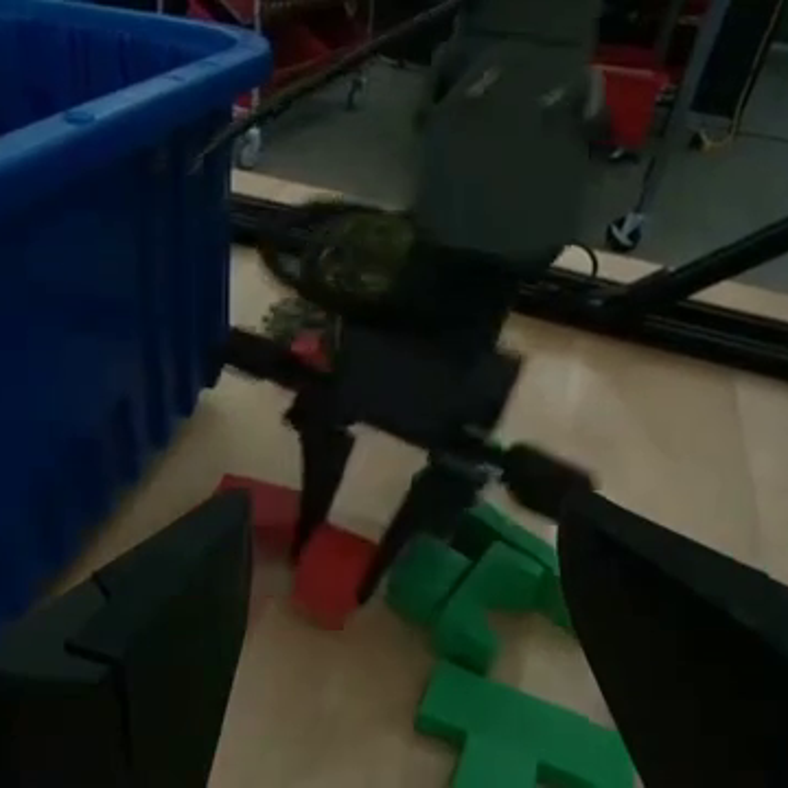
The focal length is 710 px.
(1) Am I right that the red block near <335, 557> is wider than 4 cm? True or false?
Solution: false
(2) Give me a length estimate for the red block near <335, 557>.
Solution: approximately 4.6 cm
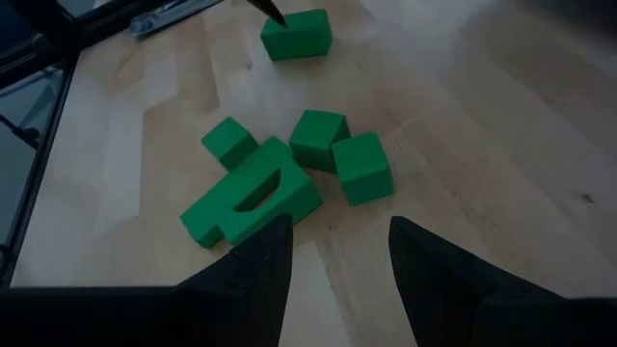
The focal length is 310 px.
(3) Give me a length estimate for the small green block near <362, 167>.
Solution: approximately 4.0 cm
